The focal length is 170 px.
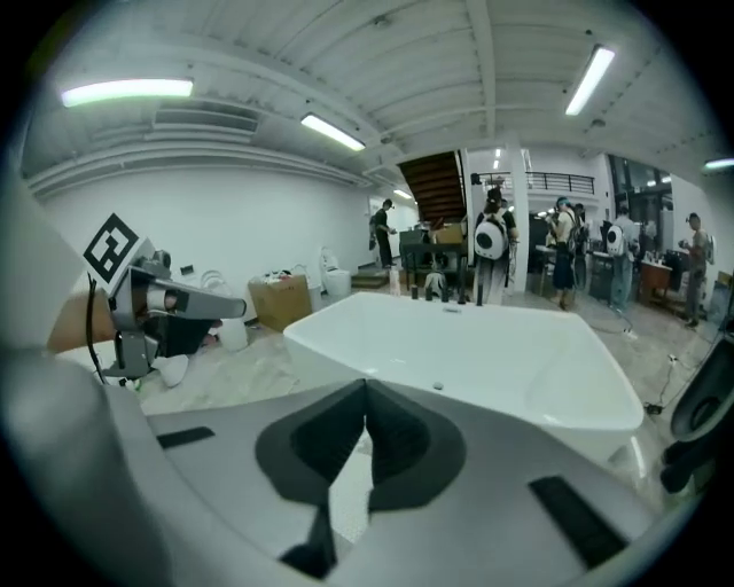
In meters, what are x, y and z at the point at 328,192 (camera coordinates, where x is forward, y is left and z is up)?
(3.546, 0.936, 2.316)

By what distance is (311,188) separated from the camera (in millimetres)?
3173

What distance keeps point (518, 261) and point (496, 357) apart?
2637 mm

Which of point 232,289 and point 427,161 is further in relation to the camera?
point 427,161

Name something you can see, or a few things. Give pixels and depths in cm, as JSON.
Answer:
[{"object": "tub", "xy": [482, 344], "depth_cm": 83.1}]

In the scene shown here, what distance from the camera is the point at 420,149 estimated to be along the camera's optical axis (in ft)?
9.30

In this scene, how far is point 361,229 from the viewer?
4.68 meters

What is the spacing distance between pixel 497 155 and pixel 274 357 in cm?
655.6

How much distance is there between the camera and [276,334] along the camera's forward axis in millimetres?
2136

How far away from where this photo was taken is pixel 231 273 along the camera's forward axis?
2.18 metres

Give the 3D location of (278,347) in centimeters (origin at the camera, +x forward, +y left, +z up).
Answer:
(181.0, 105.8, -63.1)

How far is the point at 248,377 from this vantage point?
1314 millimetres

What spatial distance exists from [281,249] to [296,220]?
0.65 metres

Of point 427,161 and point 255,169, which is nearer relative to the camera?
point 255,169

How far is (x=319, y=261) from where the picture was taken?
356.0 cm

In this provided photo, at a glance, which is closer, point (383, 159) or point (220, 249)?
point (220, 249)

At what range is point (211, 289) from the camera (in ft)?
5.89

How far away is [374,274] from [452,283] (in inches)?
69.93
